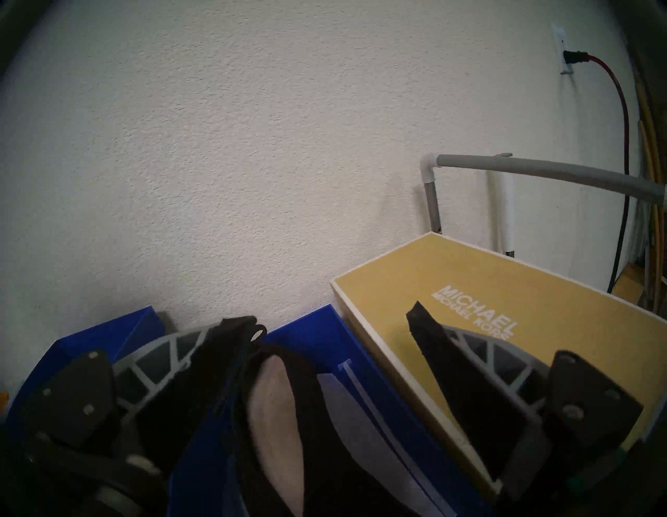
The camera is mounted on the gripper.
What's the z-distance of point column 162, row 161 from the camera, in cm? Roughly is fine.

24 centimetres

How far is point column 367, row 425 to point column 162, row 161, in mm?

326 millimetres

